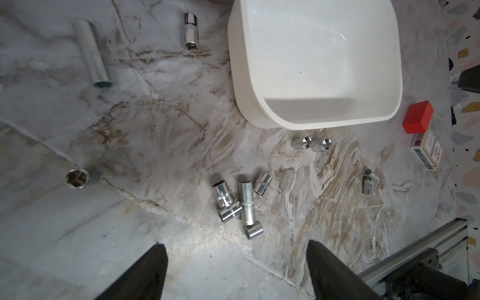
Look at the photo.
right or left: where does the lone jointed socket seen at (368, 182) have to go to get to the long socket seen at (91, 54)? left
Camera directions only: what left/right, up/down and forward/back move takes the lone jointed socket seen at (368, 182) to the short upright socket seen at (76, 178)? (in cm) 35.4 left; 2.7 up; 16.5 back
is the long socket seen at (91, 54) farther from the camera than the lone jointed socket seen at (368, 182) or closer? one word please closer
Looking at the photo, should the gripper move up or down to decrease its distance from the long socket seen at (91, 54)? up
